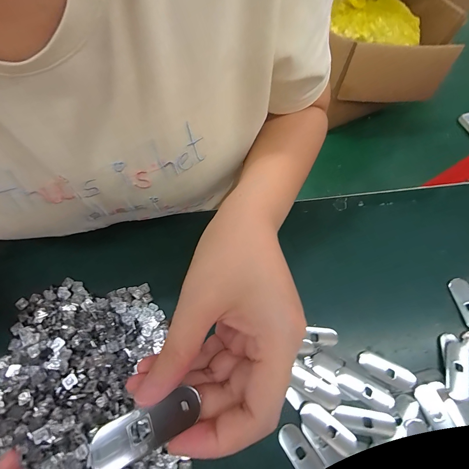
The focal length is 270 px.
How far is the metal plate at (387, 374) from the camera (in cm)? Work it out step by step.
Opposite edges: (358, 355), (414, 387)
Physical span ~ 6.1 cm
Apparent span = sqrt((414 - 358)**2 + (387 - 355)**2) = 64 px
Depth = focal length * physical span / apparent span = 270 * 6.1 / 64 = 25.7 cm
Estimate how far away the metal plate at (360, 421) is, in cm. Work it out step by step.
Opposite edges: (331, 413), (397, 425)
Physical span ~ 5.8 cm
Apparent span = sqrt((397 - 331)**2 + (425 - 413)**2) = 67 px
Depth = focal length * physical span / apparent span = 270 * 5.8 / 67 = 23.4 cm
